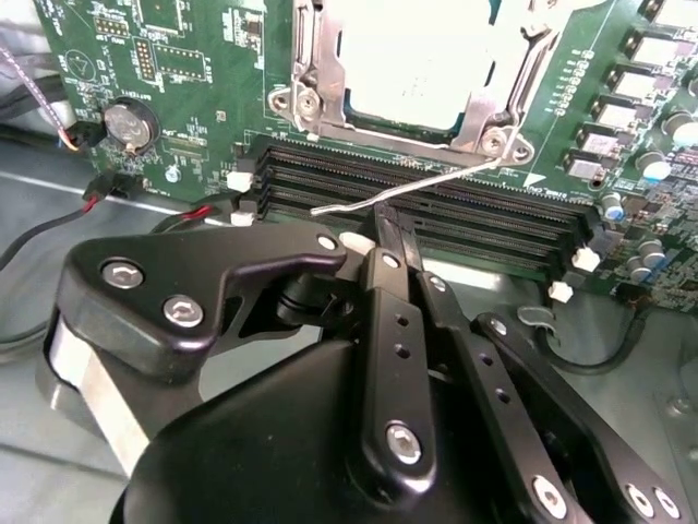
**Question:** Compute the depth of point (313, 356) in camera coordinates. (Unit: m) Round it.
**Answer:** around 0.08 m

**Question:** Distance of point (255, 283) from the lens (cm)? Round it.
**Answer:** around 9 cm

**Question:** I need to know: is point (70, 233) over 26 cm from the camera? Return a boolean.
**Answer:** false

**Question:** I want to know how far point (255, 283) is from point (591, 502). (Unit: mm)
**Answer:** around 78 mm

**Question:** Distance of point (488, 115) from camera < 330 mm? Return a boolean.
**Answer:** true

